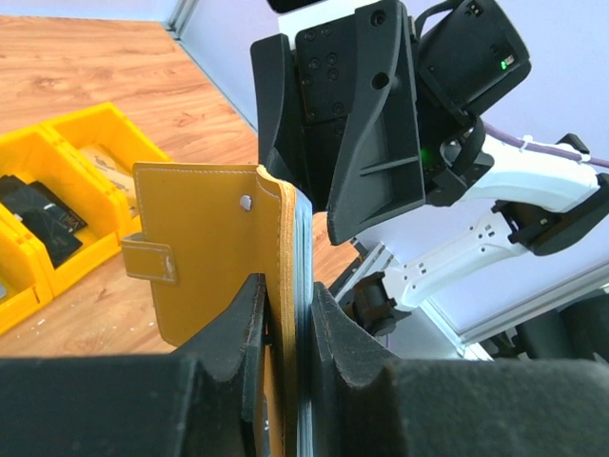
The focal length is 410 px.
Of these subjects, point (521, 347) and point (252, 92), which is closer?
point (252, 92)

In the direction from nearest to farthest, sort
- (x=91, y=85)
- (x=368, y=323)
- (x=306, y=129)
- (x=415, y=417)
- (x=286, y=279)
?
1. (x=415, y=417)
2. (x=286, y=279)
3. (x=306, y=129)
4. (x=368, y=323)
5. (x=91, y=85)

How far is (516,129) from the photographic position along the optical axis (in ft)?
2.49

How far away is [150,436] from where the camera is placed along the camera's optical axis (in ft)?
0.11

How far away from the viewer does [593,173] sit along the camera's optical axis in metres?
0.44

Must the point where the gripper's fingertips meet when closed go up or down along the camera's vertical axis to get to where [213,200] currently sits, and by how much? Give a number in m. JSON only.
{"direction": "up", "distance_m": 0.031}

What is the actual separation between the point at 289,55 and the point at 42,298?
38.3 centimetres

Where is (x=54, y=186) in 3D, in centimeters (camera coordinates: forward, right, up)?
(52.6, -32.7, 5.5)

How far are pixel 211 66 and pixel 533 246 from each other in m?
0.84

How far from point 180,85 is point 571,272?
0.87 metres

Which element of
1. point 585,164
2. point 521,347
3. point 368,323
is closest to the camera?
point 585,164

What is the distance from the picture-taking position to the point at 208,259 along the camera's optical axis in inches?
6.61

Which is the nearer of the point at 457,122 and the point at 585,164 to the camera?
the point at 457,122

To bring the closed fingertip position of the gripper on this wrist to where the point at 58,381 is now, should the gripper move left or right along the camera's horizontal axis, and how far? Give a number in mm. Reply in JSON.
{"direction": "left", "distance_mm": 16}

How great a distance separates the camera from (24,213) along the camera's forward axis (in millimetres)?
483

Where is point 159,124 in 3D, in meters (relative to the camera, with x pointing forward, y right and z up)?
(0.747, -0.267, 0.191)

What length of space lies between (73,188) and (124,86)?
1.042ft

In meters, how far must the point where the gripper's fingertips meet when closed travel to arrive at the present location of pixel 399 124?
0.10

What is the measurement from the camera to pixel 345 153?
17.2 centimetres

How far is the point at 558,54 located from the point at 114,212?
0.74 metres

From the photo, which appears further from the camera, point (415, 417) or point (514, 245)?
point (514, 245)

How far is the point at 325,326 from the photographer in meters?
0.10

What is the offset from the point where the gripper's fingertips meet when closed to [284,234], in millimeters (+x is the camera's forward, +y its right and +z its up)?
(-34, -1, 18)

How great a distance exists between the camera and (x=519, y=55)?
250 mm

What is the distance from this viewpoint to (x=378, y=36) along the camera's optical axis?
191mm

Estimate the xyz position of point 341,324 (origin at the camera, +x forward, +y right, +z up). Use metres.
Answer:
(0.099, 0.009, -0.023)

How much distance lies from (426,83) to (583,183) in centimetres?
27.2
